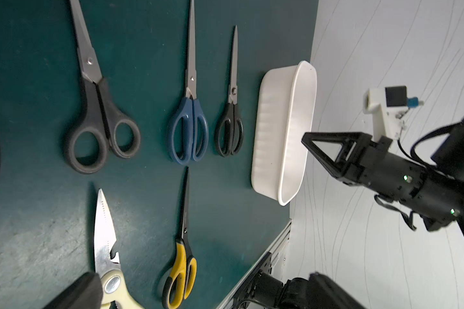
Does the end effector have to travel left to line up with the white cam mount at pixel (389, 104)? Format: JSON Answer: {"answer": false}
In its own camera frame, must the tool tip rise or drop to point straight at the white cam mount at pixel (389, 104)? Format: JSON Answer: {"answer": "up"}
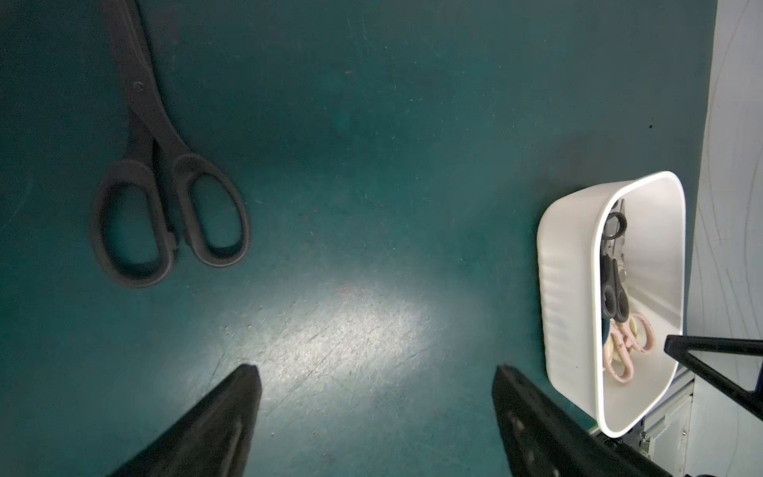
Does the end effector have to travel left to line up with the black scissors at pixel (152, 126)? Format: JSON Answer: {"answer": true}
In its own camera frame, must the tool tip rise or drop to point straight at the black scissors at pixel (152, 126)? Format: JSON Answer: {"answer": "up"}
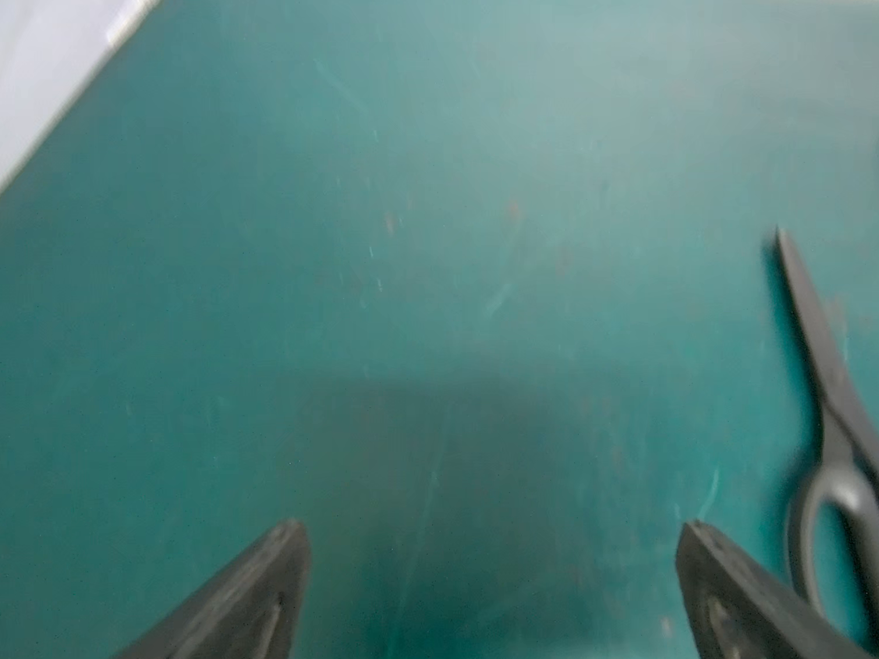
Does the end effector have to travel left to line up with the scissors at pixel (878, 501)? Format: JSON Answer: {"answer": false}
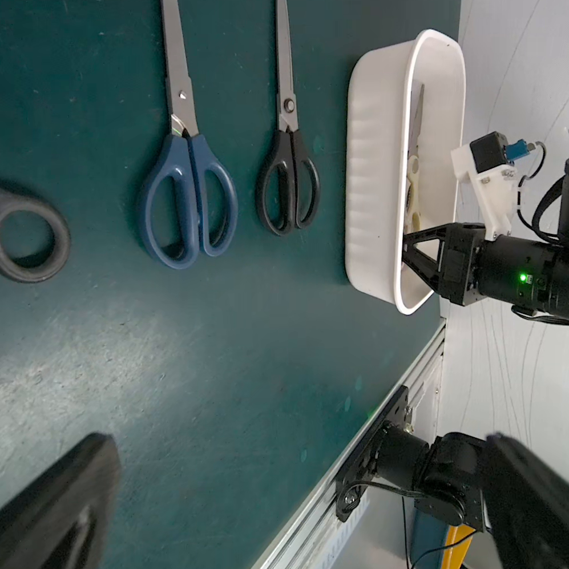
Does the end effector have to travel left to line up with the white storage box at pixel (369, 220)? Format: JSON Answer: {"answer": false}
